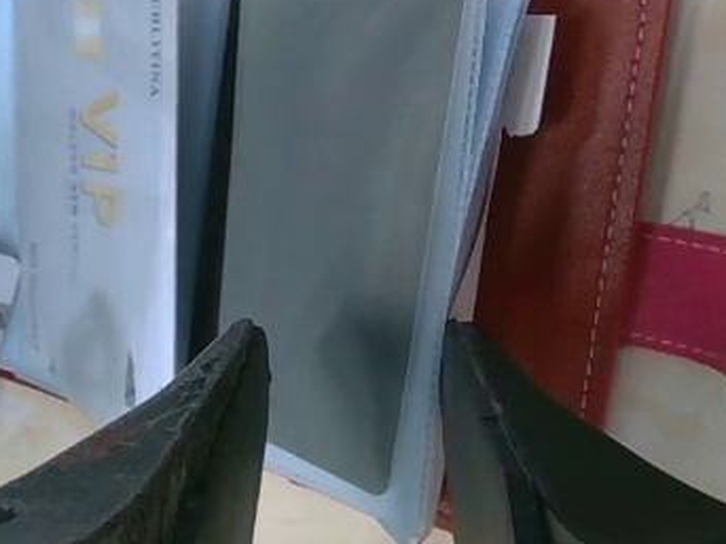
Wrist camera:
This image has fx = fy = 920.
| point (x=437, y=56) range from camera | 5 inches |
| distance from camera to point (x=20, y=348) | 8 inches |
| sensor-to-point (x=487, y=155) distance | 6 inches |
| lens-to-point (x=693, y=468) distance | 6 inches |
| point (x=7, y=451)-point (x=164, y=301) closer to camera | point (x=164, y=301) |
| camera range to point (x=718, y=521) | 3 inches |
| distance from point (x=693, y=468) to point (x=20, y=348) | 6 inches |
